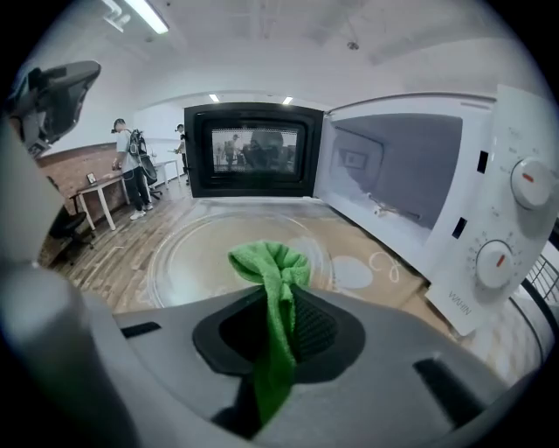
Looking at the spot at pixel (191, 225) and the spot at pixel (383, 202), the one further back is the spot at pixel (383, 202).
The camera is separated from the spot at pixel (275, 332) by 3.3 inches.
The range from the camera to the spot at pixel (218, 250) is 7.1 inches.
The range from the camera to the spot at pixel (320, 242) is 8.4 inches.
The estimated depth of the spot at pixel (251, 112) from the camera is 10.0 inches.
